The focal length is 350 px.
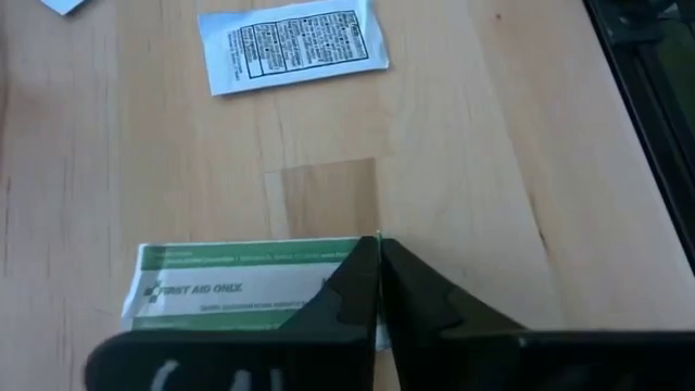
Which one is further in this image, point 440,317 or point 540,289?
point 540,289

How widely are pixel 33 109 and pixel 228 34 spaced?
0.181 feet

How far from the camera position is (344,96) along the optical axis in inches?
3.93

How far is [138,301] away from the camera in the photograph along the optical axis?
0.085m

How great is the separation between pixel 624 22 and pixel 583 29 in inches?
0.58

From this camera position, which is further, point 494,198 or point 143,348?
point 494,198

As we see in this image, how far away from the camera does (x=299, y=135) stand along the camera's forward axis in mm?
97

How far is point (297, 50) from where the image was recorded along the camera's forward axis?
0.332ft

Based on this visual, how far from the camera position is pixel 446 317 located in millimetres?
62

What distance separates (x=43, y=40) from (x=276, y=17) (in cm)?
6.4

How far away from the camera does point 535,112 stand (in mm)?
104

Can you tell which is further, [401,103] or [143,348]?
[401,103]

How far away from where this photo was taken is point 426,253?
0.094m

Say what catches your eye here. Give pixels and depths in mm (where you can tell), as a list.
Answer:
- green-and-white strip packet (234, 287)
- printed white sachet (293, 46): 102 mm

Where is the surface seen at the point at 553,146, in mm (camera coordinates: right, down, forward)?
(59, -16, 102)

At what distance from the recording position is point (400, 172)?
0.318ft

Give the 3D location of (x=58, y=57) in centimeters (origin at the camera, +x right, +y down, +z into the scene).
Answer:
(-8.0, -3.9, 9.6)

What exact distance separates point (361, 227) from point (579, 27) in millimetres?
96
